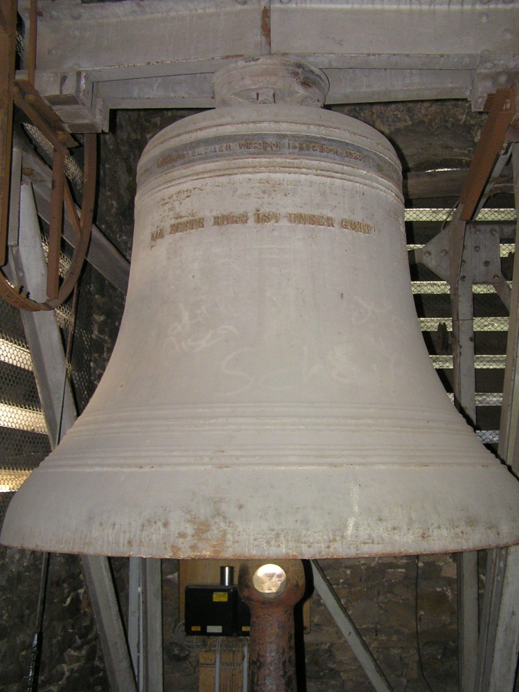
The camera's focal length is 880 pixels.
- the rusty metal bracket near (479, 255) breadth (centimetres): 35.4
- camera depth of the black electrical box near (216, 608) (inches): 153.2
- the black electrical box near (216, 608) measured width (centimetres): 29.4
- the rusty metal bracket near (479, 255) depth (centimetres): 356.6
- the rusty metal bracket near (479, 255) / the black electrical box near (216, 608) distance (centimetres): 190.3
